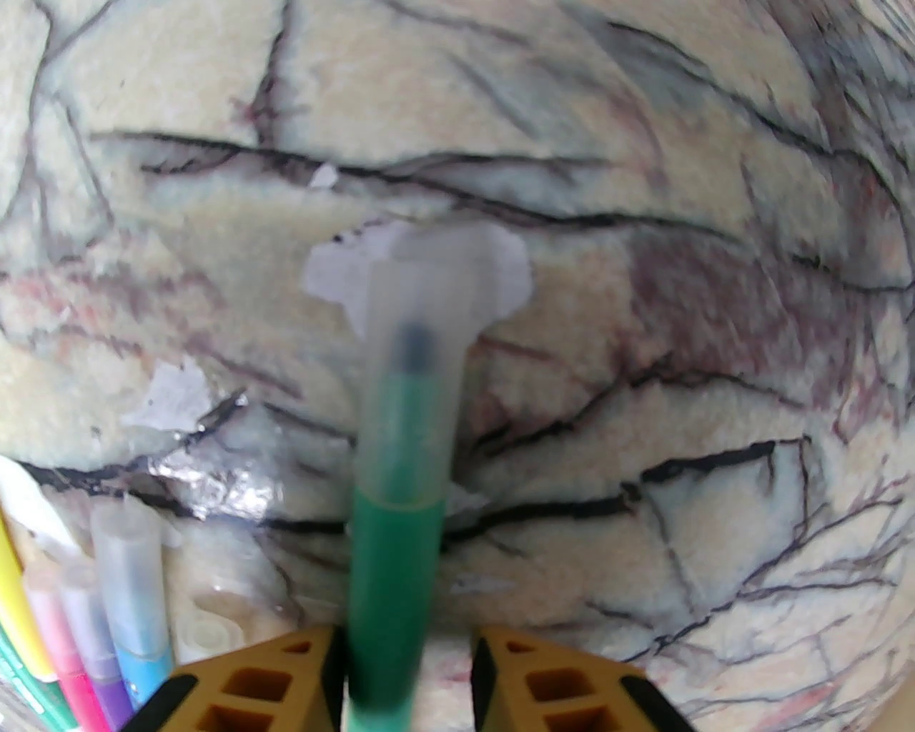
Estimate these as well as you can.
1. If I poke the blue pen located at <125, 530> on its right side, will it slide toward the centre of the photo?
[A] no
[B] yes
[A] no
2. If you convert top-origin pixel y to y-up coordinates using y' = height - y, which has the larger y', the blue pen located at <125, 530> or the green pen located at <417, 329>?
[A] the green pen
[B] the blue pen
[A] the green pen
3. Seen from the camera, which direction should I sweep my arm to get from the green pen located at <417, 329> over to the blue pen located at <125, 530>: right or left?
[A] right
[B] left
[B] left
